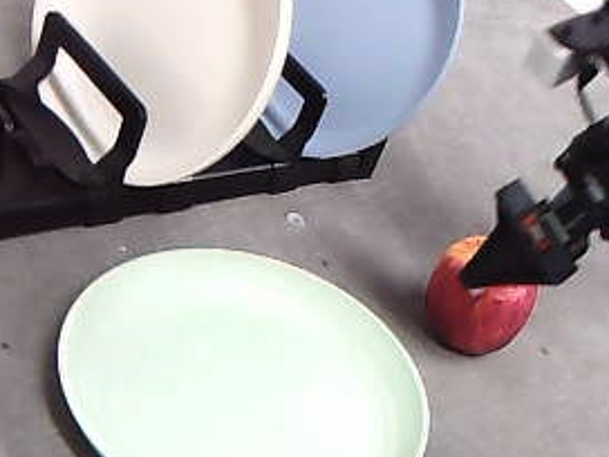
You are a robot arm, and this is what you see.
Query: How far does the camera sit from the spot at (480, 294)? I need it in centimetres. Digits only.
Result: 63.0
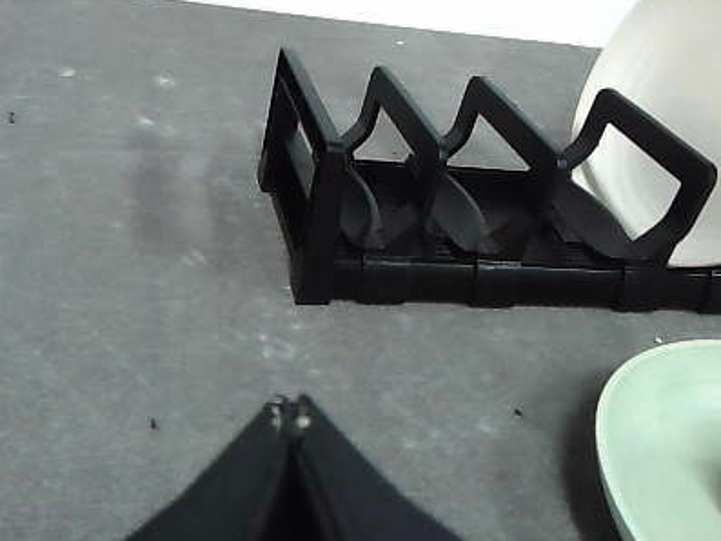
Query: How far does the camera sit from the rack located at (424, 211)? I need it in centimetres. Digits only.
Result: 39.5
